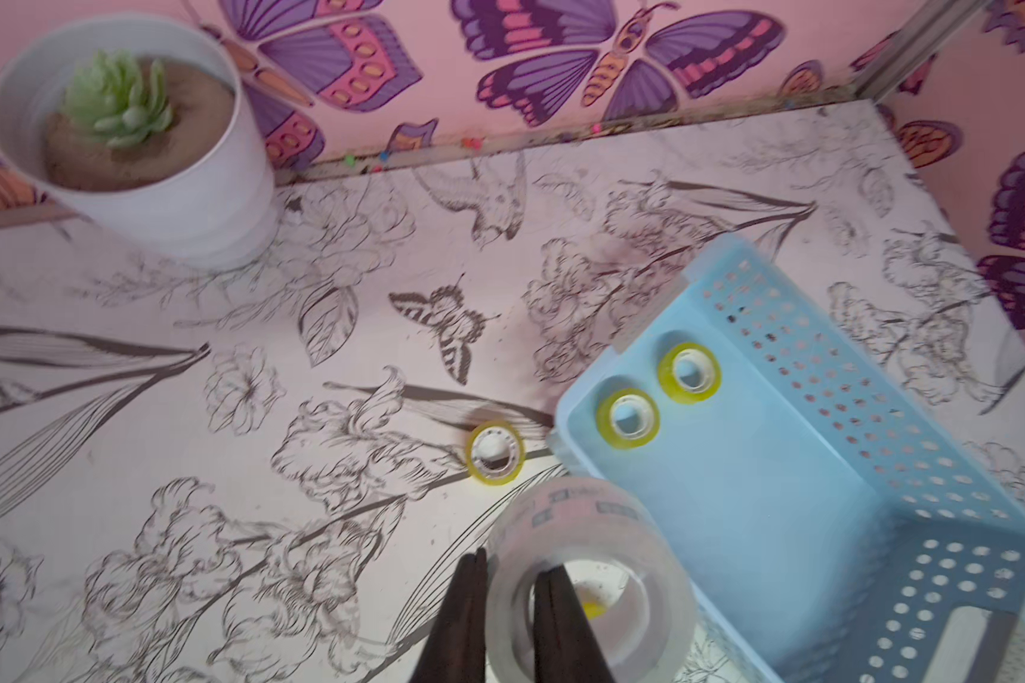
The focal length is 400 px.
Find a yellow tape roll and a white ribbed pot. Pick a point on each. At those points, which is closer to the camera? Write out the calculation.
Yellow tape roll: pixel (689, 366), depth ≈ 35.6 cm
White ribbed pot: pixel (204, 217), depth ≈ 25.2 cm
Comparison: 25.2 < 35.6
Closer: white ribbed pot
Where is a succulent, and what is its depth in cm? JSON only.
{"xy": [116, 108], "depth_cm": 22.9}
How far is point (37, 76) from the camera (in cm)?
23.8
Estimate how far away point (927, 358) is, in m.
0.397
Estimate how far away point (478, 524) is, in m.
0.298
